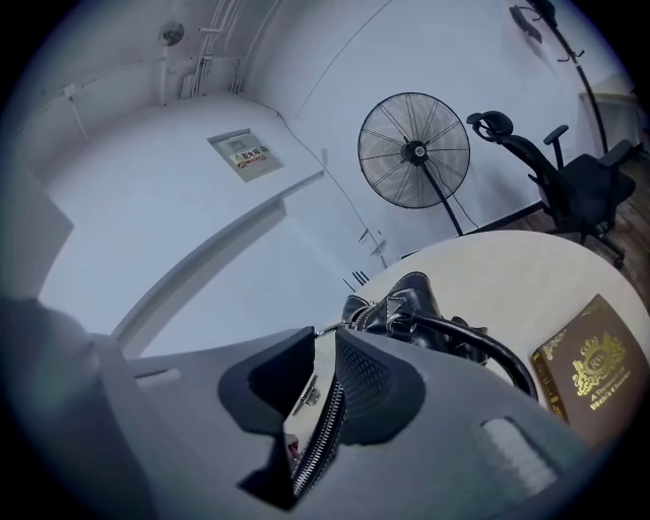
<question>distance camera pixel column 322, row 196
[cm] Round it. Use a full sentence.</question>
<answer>In this image, the depth of pixel column 322, row 196 is roughly 136 centimetres.</answer>
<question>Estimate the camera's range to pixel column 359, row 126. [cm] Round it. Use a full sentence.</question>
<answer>The camera sees pixel column 359, row 126 at a depth of 106 centimetres.</answer>
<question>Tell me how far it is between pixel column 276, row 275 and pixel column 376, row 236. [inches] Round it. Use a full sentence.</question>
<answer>The distance of pixel column 276, row 275 from pixel column 376, row 236 is about 43 inches.</answer>
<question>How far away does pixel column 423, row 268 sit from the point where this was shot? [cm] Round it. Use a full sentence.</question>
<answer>From the viewpoint of this photo, pixel column 423, row 268 is 52 centimetres away.</answer>
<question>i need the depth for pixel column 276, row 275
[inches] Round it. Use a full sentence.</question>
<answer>From where the picture was taken, pixel column 276, row 275 is about 40 inches away.</answer>
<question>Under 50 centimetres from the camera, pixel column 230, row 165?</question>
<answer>Nope</answer>
